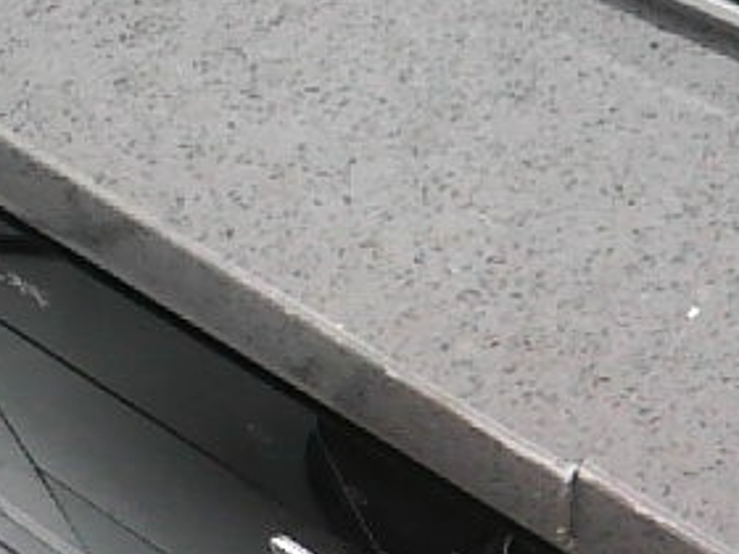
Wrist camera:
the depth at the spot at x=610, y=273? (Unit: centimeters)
Roughly 35.6 cm from the viewpoint.
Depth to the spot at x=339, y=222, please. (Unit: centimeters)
Somewhere near 37.4 cm.
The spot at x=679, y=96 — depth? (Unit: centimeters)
Looks like 39.2 cm.
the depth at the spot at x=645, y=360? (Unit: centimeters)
I'd estimate 33.9 cm.
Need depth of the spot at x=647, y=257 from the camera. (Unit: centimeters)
It's roughly 35.8 cm from the lens.
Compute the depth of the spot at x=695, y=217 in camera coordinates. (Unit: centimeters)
36.5 cm, roughly.
